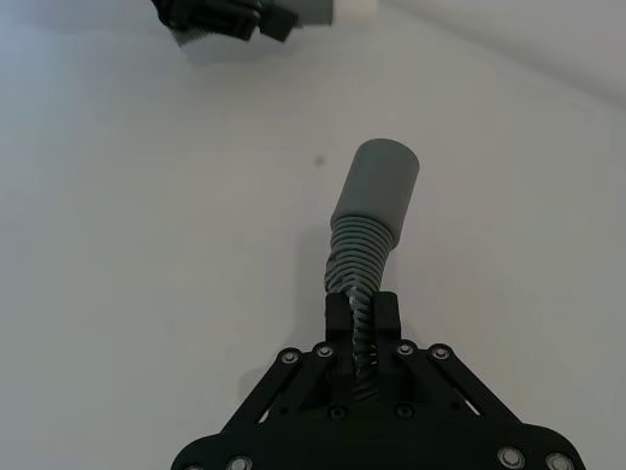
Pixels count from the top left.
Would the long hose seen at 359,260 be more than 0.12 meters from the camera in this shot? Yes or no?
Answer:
yes
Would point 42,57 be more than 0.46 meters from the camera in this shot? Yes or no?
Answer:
no
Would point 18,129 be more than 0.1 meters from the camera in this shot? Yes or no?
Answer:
yes
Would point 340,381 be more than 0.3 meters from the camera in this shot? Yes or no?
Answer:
no
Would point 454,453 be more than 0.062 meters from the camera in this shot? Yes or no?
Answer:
yes
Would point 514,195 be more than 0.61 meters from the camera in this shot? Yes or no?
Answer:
no
